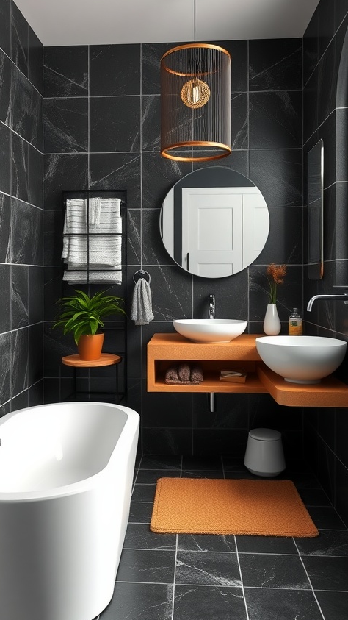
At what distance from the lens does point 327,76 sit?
9.45 ft

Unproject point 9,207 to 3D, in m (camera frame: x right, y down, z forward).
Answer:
(-0.94, -0.58, 2.97)

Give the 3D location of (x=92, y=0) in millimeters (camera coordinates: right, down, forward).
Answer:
(-475, -1809, 2990)

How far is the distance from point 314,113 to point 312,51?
394 millimetres

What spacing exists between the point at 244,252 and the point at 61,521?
2.30 metres

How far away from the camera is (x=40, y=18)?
3.21 m

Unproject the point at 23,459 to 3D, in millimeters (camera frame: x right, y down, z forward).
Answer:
(-755, 744, 2660)

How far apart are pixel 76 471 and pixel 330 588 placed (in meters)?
1.30

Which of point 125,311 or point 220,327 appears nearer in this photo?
point 220,327

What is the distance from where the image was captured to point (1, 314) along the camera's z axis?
2868mm

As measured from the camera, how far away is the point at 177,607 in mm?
2029

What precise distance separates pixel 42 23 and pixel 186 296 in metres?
2.00

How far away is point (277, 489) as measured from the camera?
10.2ft

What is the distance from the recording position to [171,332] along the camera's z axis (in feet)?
12.0

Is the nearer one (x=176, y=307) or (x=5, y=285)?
(x=5, y=285)

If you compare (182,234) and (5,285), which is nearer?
(5,285)

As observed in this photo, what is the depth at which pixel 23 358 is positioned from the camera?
128 inches

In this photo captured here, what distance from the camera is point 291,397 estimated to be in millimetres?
2593

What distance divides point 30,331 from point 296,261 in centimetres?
184

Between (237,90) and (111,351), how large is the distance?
1984mm

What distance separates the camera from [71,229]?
11.6 feet
